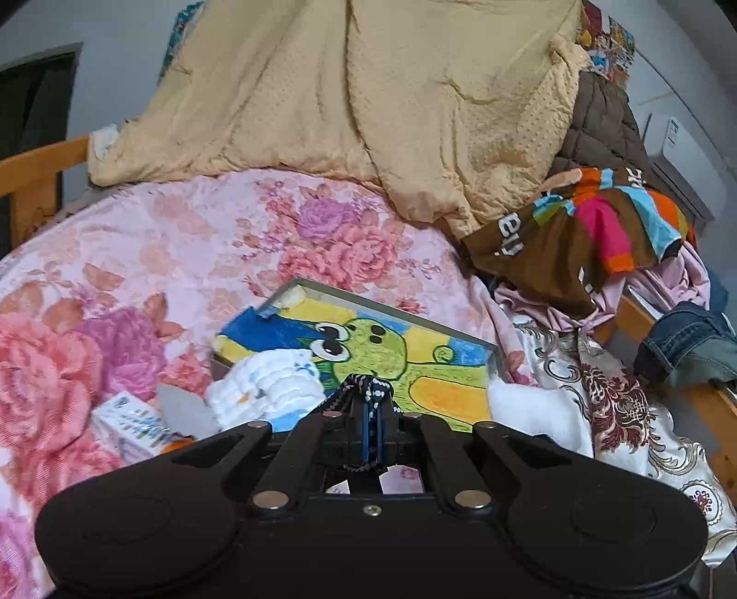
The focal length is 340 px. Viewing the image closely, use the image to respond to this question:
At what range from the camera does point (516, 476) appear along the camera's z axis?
0.065 meters

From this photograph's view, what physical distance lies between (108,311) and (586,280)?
767 mm

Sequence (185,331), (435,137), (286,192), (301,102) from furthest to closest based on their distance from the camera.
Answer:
(435,137) > (301,102) > (286,192) > (185,331)

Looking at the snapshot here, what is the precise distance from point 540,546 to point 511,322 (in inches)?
22.93

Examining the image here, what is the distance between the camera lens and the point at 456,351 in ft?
1.760

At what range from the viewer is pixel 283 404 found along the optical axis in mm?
295

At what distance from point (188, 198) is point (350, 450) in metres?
0.654

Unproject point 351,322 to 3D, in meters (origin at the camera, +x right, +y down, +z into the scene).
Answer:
(-0.034, 0.009, 0.542)

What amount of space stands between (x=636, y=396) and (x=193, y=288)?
653mm

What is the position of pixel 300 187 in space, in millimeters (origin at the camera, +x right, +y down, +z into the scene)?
(-158, -281, 703)

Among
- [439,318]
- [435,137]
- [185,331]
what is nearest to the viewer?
[185,331]

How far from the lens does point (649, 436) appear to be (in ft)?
1.093

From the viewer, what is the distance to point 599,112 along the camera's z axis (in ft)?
2.102

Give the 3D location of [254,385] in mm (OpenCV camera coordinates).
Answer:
(-113, 66, 311)

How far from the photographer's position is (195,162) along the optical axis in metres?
0.648

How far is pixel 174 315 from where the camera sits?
375 mm

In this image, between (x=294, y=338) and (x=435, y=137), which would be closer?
(x=294, y=338)

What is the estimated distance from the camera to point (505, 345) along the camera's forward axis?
54.2 centimetres

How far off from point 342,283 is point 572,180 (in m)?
0.583

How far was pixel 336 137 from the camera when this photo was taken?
75.7cm

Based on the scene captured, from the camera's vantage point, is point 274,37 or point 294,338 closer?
point 294,338

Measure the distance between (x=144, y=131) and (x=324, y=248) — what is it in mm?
574

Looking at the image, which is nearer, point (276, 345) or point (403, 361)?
point (276, 345)
